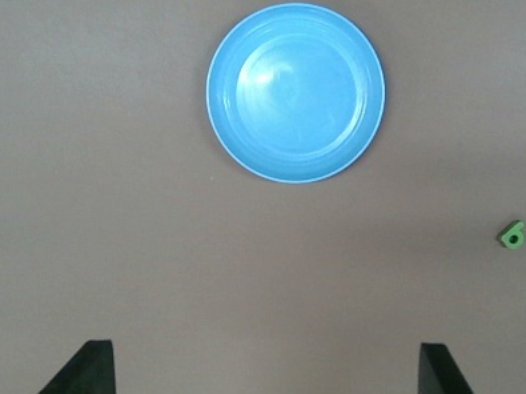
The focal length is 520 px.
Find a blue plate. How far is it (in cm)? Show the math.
Position in the image: (296, 88)
Endpoints: (295, 3), (295, 183)
Apparent span = 183 - 3 = 180 px
Physical span ≈ 19.9 cm
Depth = focal length × physical span / apparent span = 520 × 19.9 / 180 = 57.5 cm
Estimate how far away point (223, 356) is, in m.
0.65
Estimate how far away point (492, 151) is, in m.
0.61
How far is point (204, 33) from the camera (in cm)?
59.1
